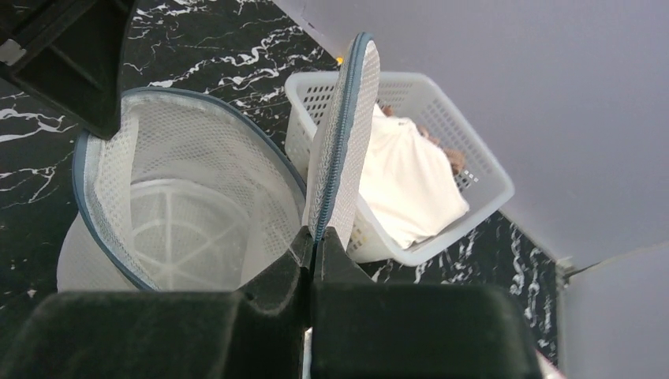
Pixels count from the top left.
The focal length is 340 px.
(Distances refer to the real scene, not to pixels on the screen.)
- distance point (x=618, y=214) to point (x=330, y=306): 0.812 m.
- point (x=92, y=26) distance from lens: 0.172 m.
- depth at point (x=330, y=306): 0.033 m.
- point (x=256, y=177) camera distance: 0.280 m.
- range to point (x=244, y=27): 0.589 m.
- range point (x=256, y=177) to point (x=244, y=27): 0.423 m.
